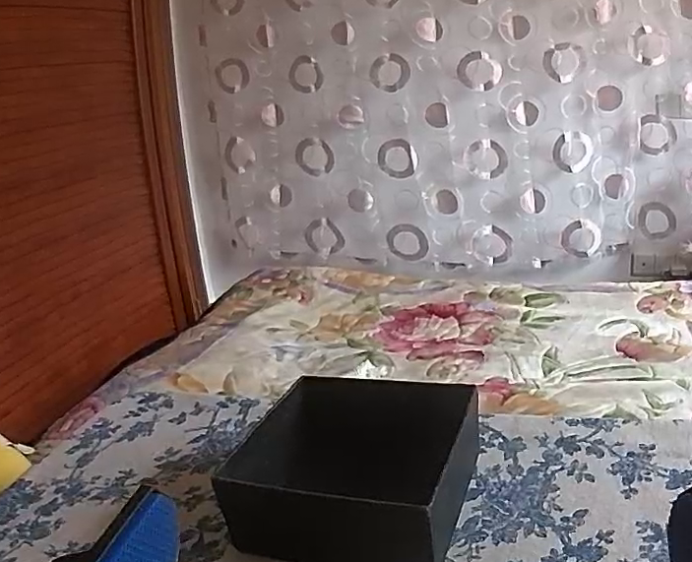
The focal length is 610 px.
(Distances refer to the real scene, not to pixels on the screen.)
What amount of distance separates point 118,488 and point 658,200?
206.6 cm

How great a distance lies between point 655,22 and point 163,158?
1.656 metres

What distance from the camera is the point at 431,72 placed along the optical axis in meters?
2.096

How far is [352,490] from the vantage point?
372 millimetres

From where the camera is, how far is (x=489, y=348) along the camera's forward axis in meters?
1.201

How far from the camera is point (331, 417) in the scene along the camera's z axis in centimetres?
42.2

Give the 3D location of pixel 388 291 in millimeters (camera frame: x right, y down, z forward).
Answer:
(109, 28, 1565)

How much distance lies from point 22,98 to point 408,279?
1.071 m

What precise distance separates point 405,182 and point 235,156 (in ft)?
2.328

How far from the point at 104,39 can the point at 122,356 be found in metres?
0.729

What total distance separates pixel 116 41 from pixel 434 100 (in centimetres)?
120.7

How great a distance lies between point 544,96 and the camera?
2.000m

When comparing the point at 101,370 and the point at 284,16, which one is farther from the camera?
the point at 284,16

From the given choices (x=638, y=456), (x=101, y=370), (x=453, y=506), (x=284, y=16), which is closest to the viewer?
(x=453, y=506)

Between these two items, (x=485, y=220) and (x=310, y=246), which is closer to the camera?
(x=485, y=220)

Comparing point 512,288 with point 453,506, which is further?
point 512,288

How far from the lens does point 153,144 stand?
1.437 m

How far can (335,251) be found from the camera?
2428 millimetres

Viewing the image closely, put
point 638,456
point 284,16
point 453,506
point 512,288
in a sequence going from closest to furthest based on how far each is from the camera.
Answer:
point 453,506 → point 638,456 → point 512,288 → point 284,16

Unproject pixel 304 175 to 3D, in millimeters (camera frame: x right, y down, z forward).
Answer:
(-167, -414, 2369)

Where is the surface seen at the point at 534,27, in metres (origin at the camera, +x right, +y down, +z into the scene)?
(0.638, -0.908, 1.934)

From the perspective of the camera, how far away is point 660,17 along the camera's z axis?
69.54 inches

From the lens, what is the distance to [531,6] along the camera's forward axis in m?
1.913
